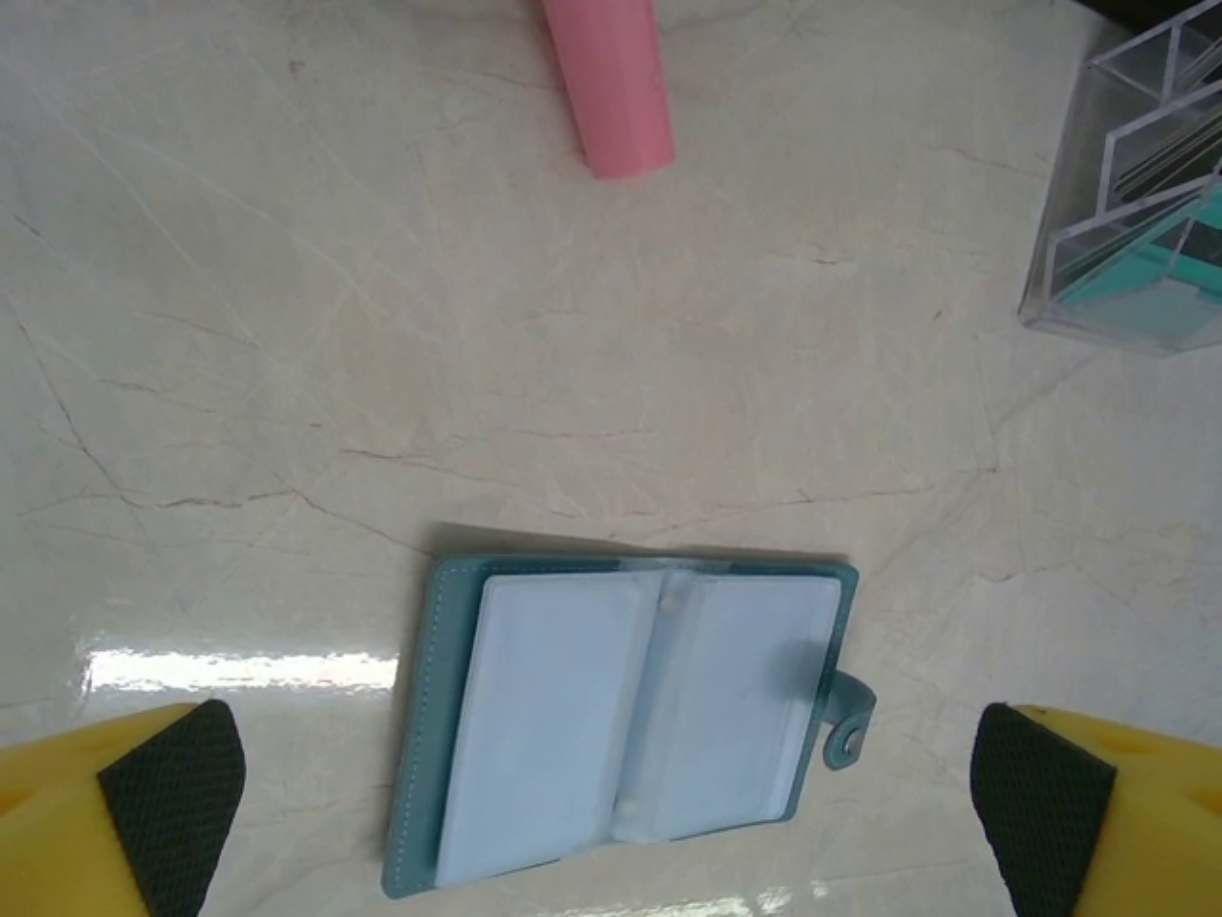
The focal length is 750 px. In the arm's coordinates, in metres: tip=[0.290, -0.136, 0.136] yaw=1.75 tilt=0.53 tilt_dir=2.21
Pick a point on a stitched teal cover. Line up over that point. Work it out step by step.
Stitched teal cover: at (455, 591)
Going straight down, the gripper lands at: (390, 505)
Gap right in the image ≈ 0.014 m
Gap up in the image ≈ -0.024 m
Image right, in the arm's axes = (cos(yaw), sin(yaw)) = (cos(1.75), sin(1.75)) = (-0.178, 0.984)
Image up, in the arm's axes = (-sin(yaw), cos(yaw)) = (-0.984, -0.178)
Move = gap right × image right + gap up × image up = 0.014 × (-0.178, 0.984) + (-0.024) × (-0.984, -0.178) = (0.021, 0.018) m
Target = tip + move = (0.290, -0.136) + (0.021, 0.018) = (0.311, -0.118) m
Distance to move = √(0.021² + 0.018²) = 0.028 m
Lined up before moving (within 0.02 m)? 0.028 ≥ 0.02, so no
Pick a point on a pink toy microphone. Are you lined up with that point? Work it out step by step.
Pink toy microphone: at (608, 52)
Going straight down, the gripper lands at: (390, 505)
Gap right in the image ≈ 0.050 m
Gap up in the image ≈ 0.108 m
Image right, in the arm's axes = (cos(yaw), sin(yaw)) = (cos(1.75), sin(1.75)) = (-0.178, 0.984)
Image up, in the arm's axes = (-sin(yaw), cos(yaw)) = (-0.984, -0.178)
Move = gap right × image right + gap up × image up = 0.050 × (-0.178, 0.984) + 0.108 × (-0.984, -0.178) = (-0.115, 0.030) m
Target = tip + move = (0.290, -0.136) + (-0.115, 0.030) = (0.175, -0.106) m
Distance to move = √((-0.115)² + 0.030²) = 0.119 m
Lined up (within 0.02 m)? 0.119 ≥ 0.02, so no
